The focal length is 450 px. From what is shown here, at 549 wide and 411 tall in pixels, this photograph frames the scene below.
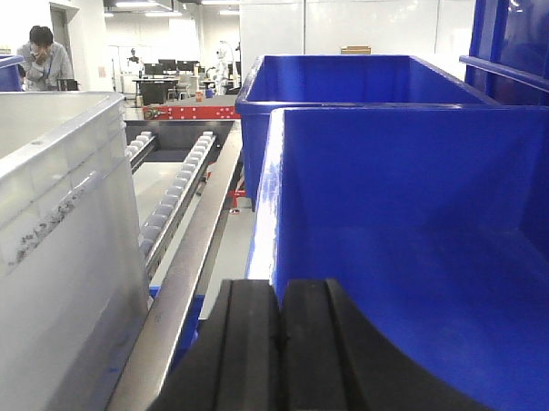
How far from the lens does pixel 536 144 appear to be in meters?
0.559

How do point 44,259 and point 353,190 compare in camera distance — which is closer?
point 44,259

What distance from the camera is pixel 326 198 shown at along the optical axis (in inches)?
23.75

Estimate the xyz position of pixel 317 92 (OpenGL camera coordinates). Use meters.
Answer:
(0.122, 0.317, -1.259)

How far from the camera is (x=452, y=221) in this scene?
23.68 inches

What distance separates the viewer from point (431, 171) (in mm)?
574

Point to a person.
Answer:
[43, 56]

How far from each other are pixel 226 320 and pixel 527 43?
74.9 cm

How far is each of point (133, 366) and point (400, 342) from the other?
23.3cm

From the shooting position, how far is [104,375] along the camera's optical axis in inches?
14.69

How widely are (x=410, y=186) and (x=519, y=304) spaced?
189mm

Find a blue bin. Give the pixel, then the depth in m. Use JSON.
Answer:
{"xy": [395, 226], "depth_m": 0.609}

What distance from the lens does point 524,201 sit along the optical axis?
582 millimetres

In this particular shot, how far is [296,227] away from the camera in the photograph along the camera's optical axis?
60.1 cm

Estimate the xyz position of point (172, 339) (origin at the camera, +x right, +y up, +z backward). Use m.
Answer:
(-0.088, -0.117, -0.397)

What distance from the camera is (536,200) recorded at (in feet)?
1.847

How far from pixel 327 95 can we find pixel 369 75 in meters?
0.124

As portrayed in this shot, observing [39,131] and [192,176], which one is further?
[192,176]
